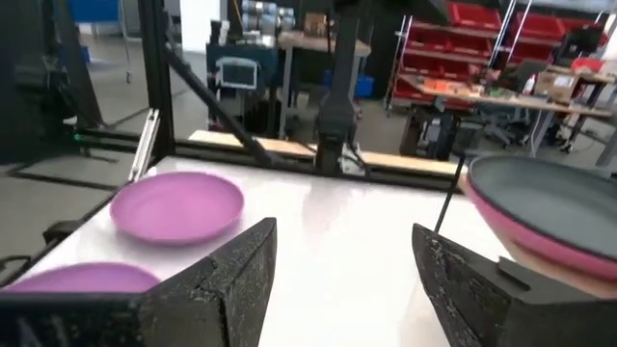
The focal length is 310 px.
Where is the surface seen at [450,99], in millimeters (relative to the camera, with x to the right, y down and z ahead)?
(1324, -713, 2927)

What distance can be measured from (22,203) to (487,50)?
14.404 ft

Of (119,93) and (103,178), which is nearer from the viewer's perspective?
(103,178)

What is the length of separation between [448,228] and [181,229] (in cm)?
44.3

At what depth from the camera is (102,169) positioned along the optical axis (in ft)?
7.29

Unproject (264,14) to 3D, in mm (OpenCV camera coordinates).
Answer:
(-362, -1275, 2466)

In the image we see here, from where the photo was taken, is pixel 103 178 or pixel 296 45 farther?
pixel 296 45

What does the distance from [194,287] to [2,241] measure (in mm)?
2114

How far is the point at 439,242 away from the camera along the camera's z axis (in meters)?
0.09

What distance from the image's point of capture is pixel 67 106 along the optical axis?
0.65 metres

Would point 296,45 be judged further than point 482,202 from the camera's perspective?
Yes

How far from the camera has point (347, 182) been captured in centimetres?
65.9

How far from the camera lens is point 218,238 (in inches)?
18.14

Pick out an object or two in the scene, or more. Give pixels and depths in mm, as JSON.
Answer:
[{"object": "black plate", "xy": [552, 200], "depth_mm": 334}]

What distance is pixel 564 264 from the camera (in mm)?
253

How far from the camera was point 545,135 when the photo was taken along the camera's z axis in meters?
3.39

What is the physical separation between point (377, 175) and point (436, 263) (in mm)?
600

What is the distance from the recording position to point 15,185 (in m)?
1.93
